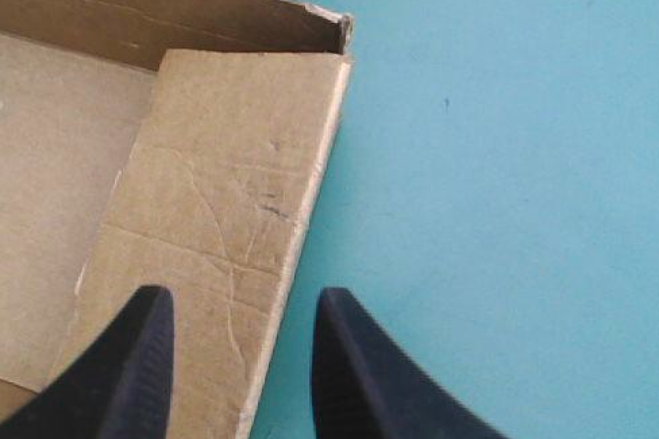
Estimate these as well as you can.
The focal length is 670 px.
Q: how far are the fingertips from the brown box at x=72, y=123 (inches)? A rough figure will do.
10 inches
